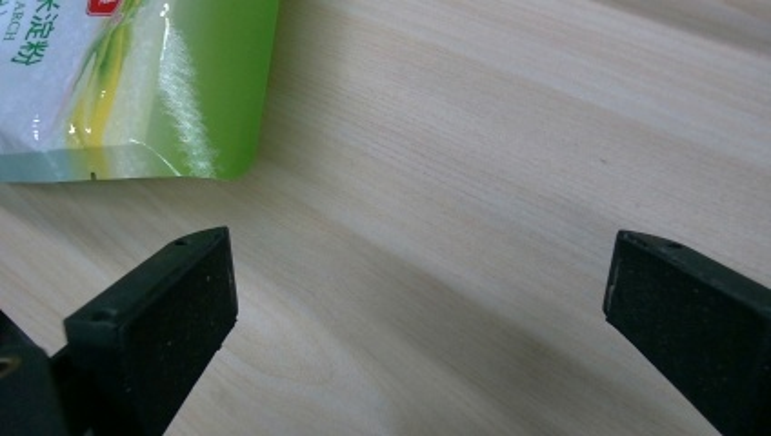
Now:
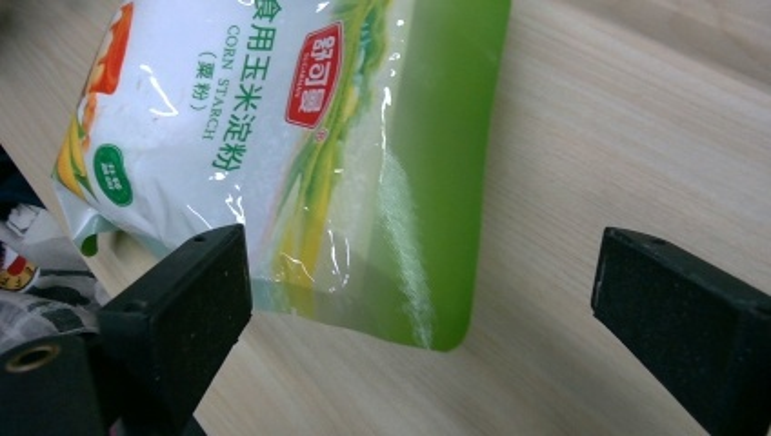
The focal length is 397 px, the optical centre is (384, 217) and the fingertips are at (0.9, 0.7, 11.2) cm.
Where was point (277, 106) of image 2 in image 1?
[79, 3]
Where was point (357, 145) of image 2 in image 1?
[145, 18]
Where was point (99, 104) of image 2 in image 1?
out of view
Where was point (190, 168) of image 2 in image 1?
out of view
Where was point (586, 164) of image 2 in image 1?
[386, 49]
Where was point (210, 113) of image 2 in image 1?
[11, 17]
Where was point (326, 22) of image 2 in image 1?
out of view
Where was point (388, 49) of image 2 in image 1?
out of view
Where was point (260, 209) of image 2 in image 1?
[59, 91]
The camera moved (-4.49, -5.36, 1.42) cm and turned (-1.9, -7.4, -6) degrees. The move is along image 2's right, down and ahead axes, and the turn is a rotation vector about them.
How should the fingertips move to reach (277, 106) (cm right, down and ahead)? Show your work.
Match in image 1: (79, 3)
Lens distortion: small
Without the rotation = (79, 3) rotated by (1.9, 7.4, 6) degrees = (171, -22)
Disparity in y = -22 - 106 = -128 px
Pixels from centre = -22 - 217 = -239 px
Depth = (focal length × move down - pixels from centre × move ahead) / disparity = (397 × (-5.36) - (-239) × 1.42) / (-128) = (-2127.92 - (-339.38)) / (-128) = -1788.54 / (-128) = 14.0 cm
Right of the camera = (x - centre x) × depth / focal length = (277 - 384) × 14.0 / 397 = -3.8 cm
Down from the camera = (y - centre y) × depth / focal length = (106 - 217) × 14.0 / 397 = -3.9 cm
From the fingertips = (right, down, depth) - fingertips = (-3.8, -3.9, 14.0) - (0.9, 0.7, 11.2) = (-4.7, -4.6, 2.8) cm
Between the fingers? no
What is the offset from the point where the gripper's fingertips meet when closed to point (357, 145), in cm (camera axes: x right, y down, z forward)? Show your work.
Match in image 1: (145, 18)
Lens distortion: small
Without the rotation = (145, 18) rotated by (1.9, 7.4, 6) degrees = (228, -6)
Disparity in y = -6 - 145 = -151 px
Pixels from centre = -6 - 217 = -223 px
Depth = (focal length × move down - pixels from centre × move ahead) / disparity = (397 × (-5.36) - (-223) × 1.42) / (-151) = (-2127.92 - (-316.66)) / (-151) = -1811.26 / (-151) = 12.0 cm
Right of the camera = (x - centre x) × depth / focal length = (357 - 384) × 12.0 / 397 = -0.8 cm
Down from the camera = (y - centre y) × depth / focal length = (145 - 217) × 12.0 / 397 = -2.2 cm
From the fingertips = (right, down, depth) - fingertips = (-0.8, -2.2, 12.0) - (0.9, 0.7, 11.2) = (-1.7, -2.9, 0.8) cm
Between the fingers? no
